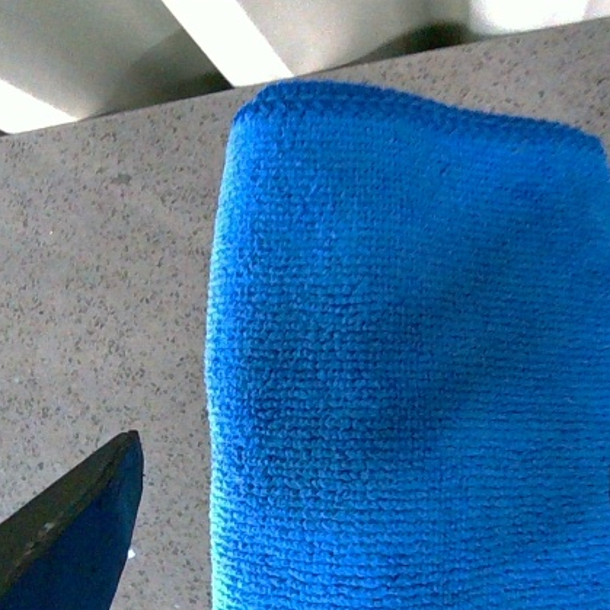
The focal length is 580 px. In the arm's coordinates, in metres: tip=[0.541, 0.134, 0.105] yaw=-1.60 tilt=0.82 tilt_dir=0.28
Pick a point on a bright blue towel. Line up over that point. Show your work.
Bright blue towel: pixel (422, 399)
Where the gripper would land: (397, 462)
Gap right in the image ≈ 0.005 m
Gap up in the image ≈ 0.015 m
Image right, in the arm's axes = (cos(yaw), sin(yaw)) = (cos(-1.60), sin(-1.60)) = (-0.029, -1.000)
Image up, in the arm's axes = (-sin(yaw), cos(yaw)) = (1.000, -0.029)
Move = gap right × image right + gap up × image up = 0.005 × (-0.029, -1.000) + 0.015 × (1.000, -0.029) = (0.015, -0.005) m
Target = tip + move = (0.541, 0.134) + (0.015, -0.005) = (0.556, 0.129) m
Length of the move = √(0.015² + (-0.005)²) = 0.016 m
Lined up before moving (within 0.02 m)? 0.016 < 0.02, so yes
